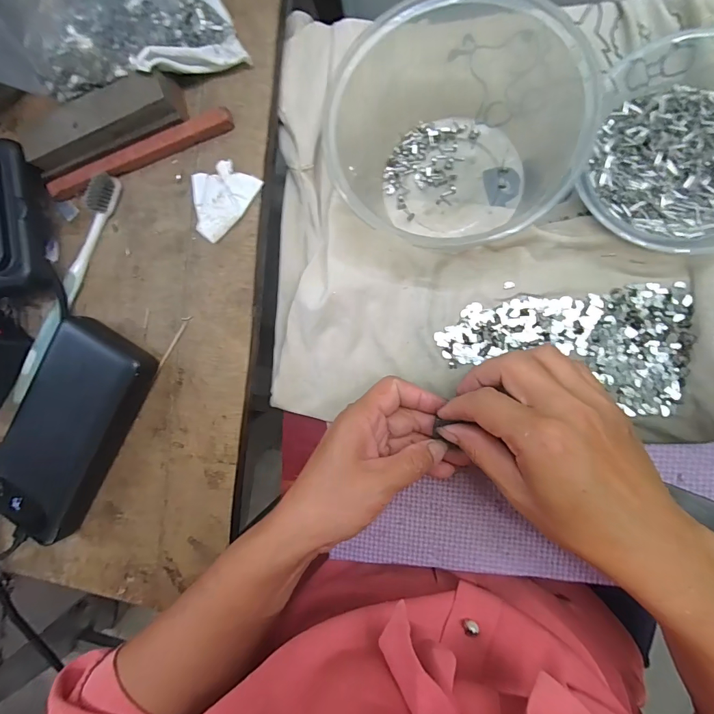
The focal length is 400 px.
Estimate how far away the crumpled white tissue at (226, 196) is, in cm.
28.3
